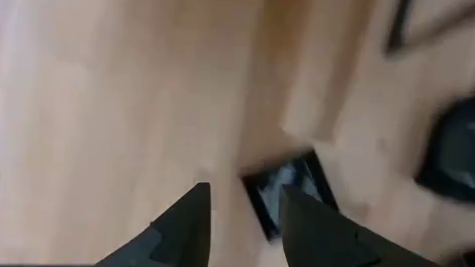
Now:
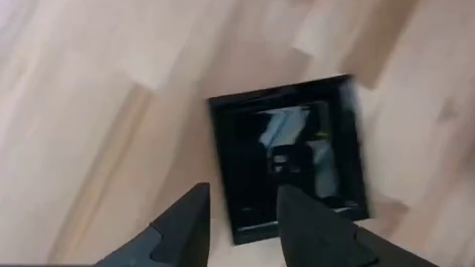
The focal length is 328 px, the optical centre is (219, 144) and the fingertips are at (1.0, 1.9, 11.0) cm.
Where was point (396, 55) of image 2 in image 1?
[342, 123]
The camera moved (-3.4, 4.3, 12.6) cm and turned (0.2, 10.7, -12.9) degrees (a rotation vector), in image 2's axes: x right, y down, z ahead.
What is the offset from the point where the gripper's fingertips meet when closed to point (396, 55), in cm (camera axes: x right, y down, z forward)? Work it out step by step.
In image 1: (342, 123)
Lens distortion: small
Corrected for the turn = (342, 123) rotated by (-0.2, -10.7, 12.9) degrees = (278, 145)
Parallax in x = 278 - 396 = -118 px
Pixels from centre = 278 - 219 = 59 px
Depth = (focal length * move right - pixels from centre * move ahead) / parallax = (328 * (-3.4) - 59 * 12.6) / (-118) = (-1115.2 - 743.4) / (-118) = -1858.6 / (-118) = 15.8 cm
Right of the camera = (x - centre x) * depth / focal length = (396 - 219) * 15.8 / 328 = 8.5 cm
Down from the camera = (y - centre y) * depth / focal length = (55 - 144) * 15.8 / 328 = -4.3 cm
Offset = (right, down, depth) - fingertips = (8.5, -4.3, 15.8) - (1.0, 1.9, 11.0) = (7.5, -6.2, 4.8) cm
Would the fingertips close on that exact spot? no
